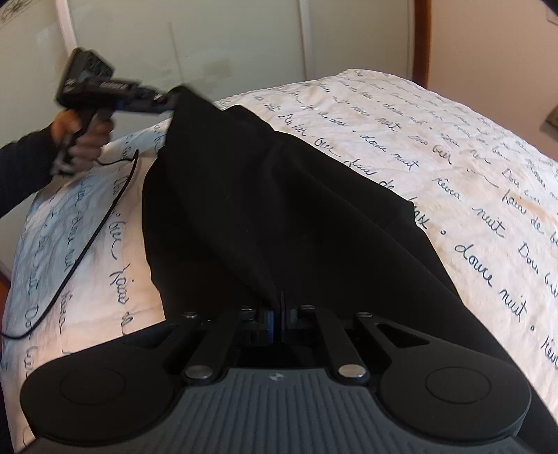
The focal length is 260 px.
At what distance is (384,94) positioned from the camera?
43.7 centimetres

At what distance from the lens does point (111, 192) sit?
0.284m

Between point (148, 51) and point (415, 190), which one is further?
point (148, 51)

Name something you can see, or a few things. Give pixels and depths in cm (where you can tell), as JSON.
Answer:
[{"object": "white bed sheet", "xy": [453, 175], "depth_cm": 25.3}, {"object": "black cable", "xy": [87, 244]}]

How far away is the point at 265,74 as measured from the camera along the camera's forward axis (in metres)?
0.777

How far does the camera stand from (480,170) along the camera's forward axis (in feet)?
0.846

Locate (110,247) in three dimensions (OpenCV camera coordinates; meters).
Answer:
(-0.167, 0.012, 0.219)

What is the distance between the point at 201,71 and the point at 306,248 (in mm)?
767

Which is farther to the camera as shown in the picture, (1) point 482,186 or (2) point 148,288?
(1) point 482,186

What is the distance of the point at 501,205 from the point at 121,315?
0.394 m

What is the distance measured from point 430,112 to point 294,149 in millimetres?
312

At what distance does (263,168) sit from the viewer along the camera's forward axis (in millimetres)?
242

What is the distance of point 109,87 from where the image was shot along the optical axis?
19.7 centimetres

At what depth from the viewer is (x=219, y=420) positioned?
4.2 centimetres

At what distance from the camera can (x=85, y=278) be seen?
196 millimetres

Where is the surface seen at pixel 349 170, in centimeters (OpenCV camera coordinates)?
(7.1, -6.5, 24.8)

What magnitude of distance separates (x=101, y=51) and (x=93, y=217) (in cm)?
60.2
